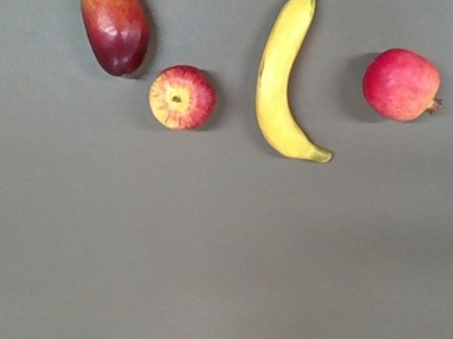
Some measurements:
How much is the width of the apple seen at (181, 92)?
[1] 25.4 centimetres
[2] 7.1 centimetres
[3] 13.4 centimetres

2

How wide does the pinkish-red round fruit seen at (400, 84) measure?
[1] 7.6 centimetres
[2] 16.0 centimetres

1

i need the depth for the apple seen at (181, 92)
[1] 122.6 centimetres
[2] 57.2 centimetres

2

